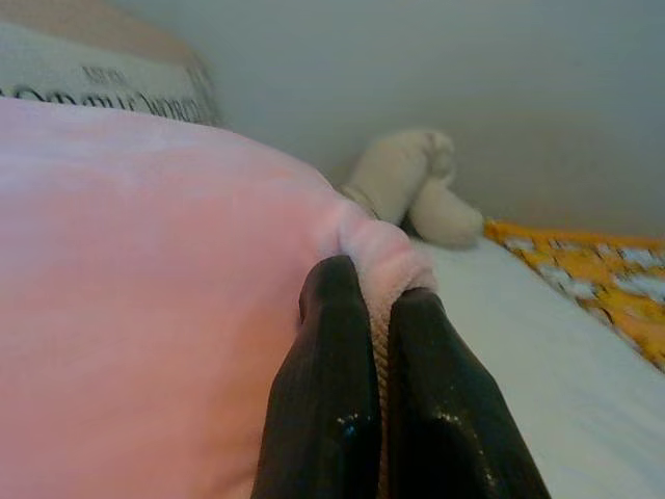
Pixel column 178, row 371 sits 8.8 centimetres from the camera.
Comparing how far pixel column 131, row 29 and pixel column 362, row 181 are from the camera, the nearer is pixel column 131, row 29.
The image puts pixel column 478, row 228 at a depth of 103.0 centimetres.
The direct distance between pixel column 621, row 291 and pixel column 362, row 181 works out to 59.9 centimetres.
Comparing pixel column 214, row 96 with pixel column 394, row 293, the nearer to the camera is pixel column 394, row 293.
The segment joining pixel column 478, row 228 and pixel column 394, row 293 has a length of 101.0 centimetres.
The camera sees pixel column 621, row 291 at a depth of 86.5 centimetres.
